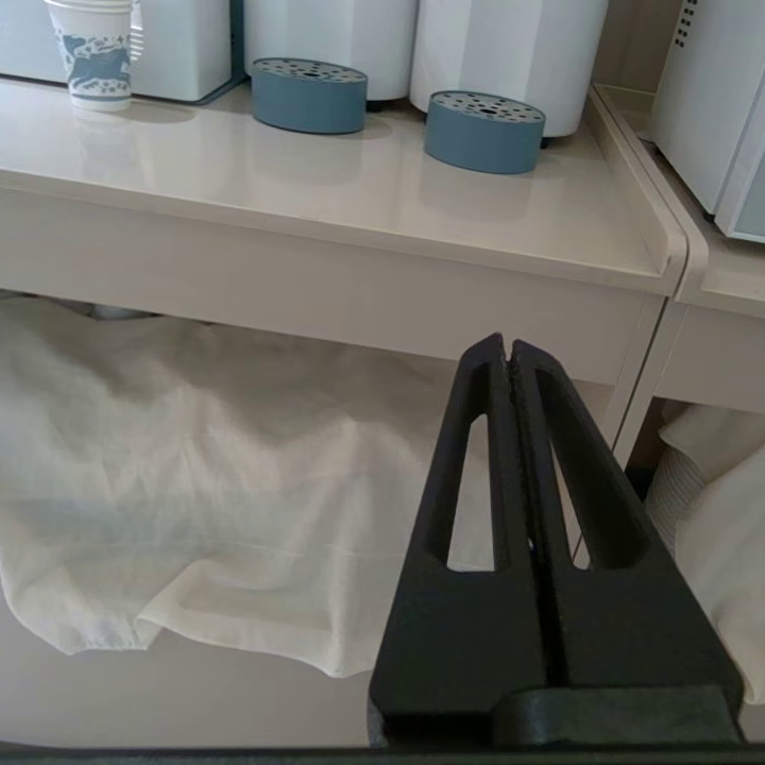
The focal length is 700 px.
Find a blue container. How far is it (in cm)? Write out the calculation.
Location: (482, 134)
Edges: (427, 121), (540, 144)
Span in the image = sqrt((540 - 427)^2 + (144 - 121)^2) = 115 px
Real span ≈ 11.3 cm
Distance from the camera = focal length * real span / span in the image = 700 * 11.3 / 115 = 68.8 cm
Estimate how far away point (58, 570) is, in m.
0.788
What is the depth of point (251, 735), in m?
0.908
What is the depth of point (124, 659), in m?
0.842
